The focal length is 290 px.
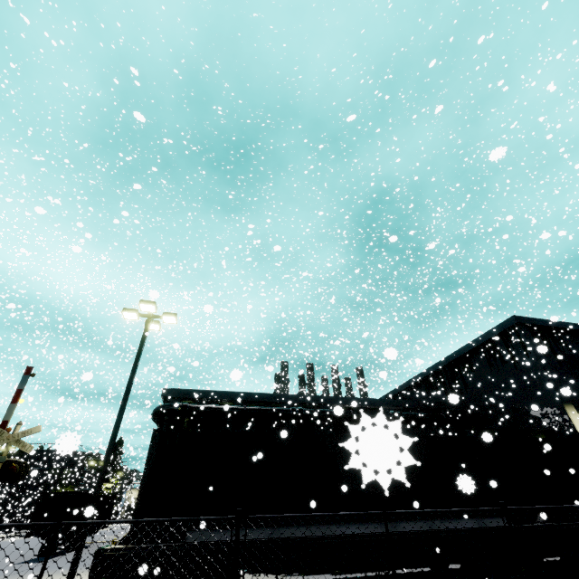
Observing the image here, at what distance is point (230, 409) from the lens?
24.7 m

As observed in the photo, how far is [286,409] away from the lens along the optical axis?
85.0ft

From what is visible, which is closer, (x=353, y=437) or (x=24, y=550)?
(x=353, y=437)

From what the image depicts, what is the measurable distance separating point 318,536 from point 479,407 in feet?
96.7

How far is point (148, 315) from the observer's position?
13984 mm

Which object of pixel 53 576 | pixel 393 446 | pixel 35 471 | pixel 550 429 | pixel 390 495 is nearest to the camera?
pixel 393 446

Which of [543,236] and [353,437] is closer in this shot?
[353,437]

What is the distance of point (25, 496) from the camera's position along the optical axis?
51.7 m

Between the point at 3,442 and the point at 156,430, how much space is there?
25.4 feet

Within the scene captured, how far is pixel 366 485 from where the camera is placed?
30.0 feet

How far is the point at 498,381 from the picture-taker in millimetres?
28328

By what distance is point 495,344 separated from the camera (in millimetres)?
29094

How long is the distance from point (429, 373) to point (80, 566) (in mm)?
35392

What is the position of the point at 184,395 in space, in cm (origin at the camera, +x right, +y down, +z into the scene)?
(-914, 921, 2509)

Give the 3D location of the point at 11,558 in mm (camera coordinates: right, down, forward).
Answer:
(-19264, 18637, 20047)

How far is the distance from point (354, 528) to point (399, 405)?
77.2 ft

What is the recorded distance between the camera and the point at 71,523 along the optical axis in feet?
11.0

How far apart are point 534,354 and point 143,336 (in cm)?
3029

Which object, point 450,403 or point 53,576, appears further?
point 450,403

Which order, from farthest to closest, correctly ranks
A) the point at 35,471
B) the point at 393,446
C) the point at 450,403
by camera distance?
the point at 450,403 > the point at 35,471 > the point at 393,446

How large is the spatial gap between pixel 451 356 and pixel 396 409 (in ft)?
30.4

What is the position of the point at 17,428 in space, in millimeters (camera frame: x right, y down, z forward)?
(-11012, 5625, 11727)

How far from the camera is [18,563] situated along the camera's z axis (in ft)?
59.3
